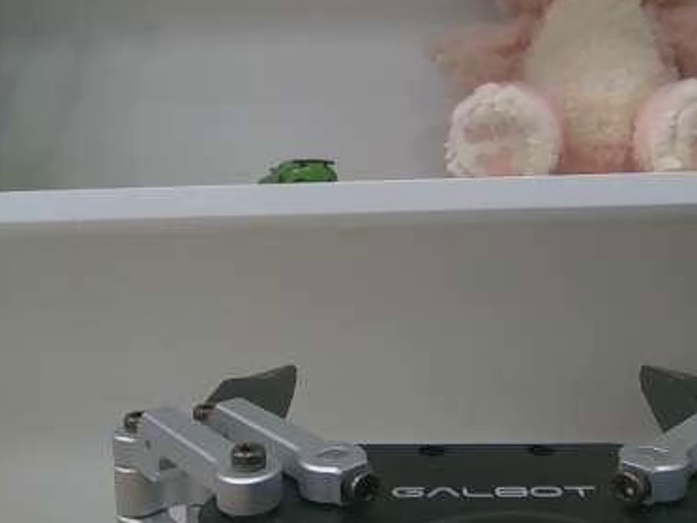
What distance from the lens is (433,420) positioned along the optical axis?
0.650 metres

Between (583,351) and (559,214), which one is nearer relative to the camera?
(559,214)

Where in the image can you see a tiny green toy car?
(296, 171)

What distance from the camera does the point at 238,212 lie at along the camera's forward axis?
426mm

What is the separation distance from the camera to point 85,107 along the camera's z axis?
69.6 centimetres

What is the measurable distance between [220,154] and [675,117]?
40.5cm

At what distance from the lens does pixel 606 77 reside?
483 mm

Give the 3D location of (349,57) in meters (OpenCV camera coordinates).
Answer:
(0.001, -0.183, 0.655)

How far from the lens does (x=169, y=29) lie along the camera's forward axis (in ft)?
2.234

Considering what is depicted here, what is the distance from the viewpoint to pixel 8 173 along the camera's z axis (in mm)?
708

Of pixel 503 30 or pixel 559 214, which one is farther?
pixel 503 30

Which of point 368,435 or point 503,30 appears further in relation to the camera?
point 368,435

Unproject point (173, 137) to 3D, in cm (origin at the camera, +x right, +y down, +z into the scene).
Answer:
(-15.8, -11.3, 68.3)

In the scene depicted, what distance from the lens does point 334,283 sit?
2.166 feet

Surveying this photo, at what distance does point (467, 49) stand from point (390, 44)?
128mm

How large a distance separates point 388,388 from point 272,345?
0.359 ft

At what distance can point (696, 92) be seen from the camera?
40.3 centimetres

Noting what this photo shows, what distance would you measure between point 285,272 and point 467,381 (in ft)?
0.610
